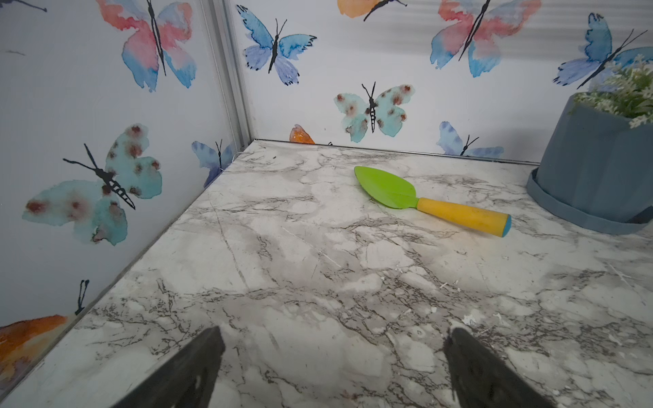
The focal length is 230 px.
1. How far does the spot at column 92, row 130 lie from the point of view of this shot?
Approximately 25.5 cm
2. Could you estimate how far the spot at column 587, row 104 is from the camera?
Approximately 26.0 cm
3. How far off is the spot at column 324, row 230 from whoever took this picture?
Approximately 28.6 cm
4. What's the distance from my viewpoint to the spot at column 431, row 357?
Approximately 18.3 cm
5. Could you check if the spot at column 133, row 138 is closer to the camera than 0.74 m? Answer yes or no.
Yes
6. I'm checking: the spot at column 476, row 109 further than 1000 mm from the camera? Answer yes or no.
No
